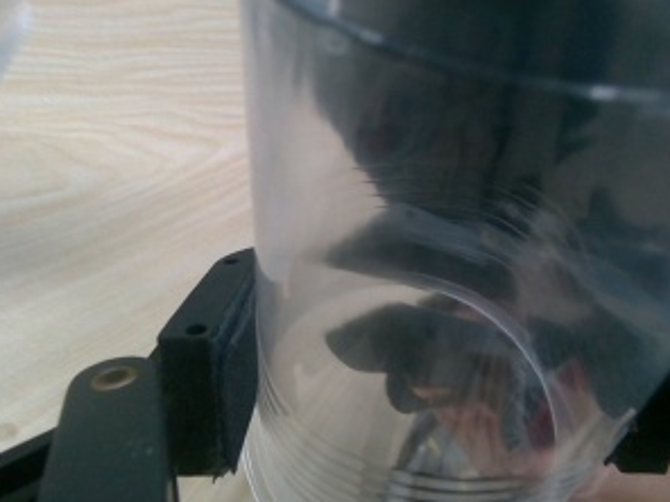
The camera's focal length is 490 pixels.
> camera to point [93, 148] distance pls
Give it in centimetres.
It's about 25.8 centimetres away.
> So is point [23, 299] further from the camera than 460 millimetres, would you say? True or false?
false
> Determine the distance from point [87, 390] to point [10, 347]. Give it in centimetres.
14.5 centimetres or so.
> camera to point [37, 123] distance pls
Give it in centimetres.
Around 24.0 centimetres.
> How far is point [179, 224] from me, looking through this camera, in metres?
Around 0.278 metres.
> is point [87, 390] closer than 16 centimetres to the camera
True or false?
true
